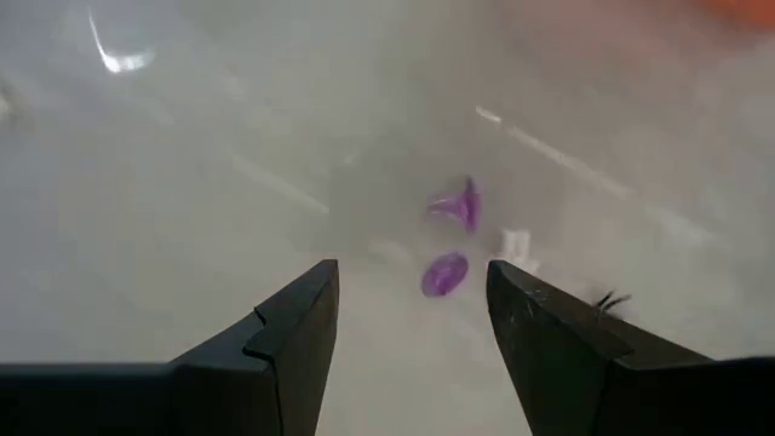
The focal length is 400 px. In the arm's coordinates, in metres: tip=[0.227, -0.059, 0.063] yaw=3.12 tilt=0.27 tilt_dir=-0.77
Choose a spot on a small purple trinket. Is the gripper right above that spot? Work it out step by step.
Small purple trinket: pixel (448, 270)
Spot straight below the gripper: (438, 230)
Gap right in the image ≈ 0.005 m
Gap up in the image ≈ -0.018 m
Image right, in the arm's axes = (cos(yaw), sin(yaw)) = (cos(3.12), sin(3.12)) = (-1.000, 0.022)
Image up, in the arm's axes = (-sin(yaw), cos(yaw)) = (-0.022, -1.000)
Move = gap right × image right + gap up × image up = 0.005 × (-1.000, 0.022) + (-0.018) × (-0.022, -1.000) = (-0.005, 0.018) m
Goal = tip + move = (0.227, -0.059) + (-0.005, 0.018) = (0.222, -0.041) m
Length of the move = √((-0.005)² + 0.018²) = 0.019 m
Lined up (within 0.02 m)? 0.019 < 0.02, so yes
